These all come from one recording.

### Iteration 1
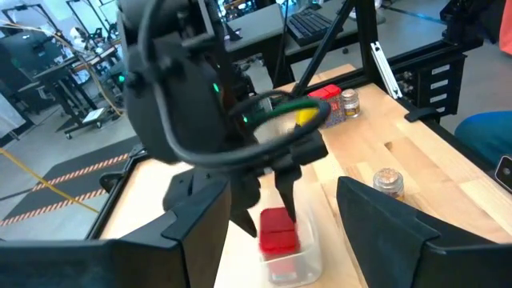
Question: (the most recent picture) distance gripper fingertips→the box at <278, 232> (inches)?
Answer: 9.0 inches


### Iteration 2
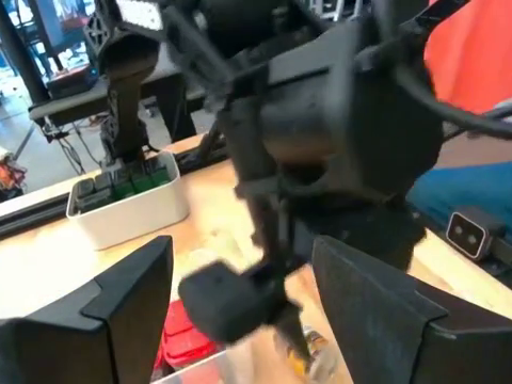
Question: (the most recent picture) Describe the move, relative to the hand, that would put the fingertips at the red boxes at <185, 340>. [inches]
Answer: 1.3 inches to the left; 6.6 inches down; 5.7 inches forward

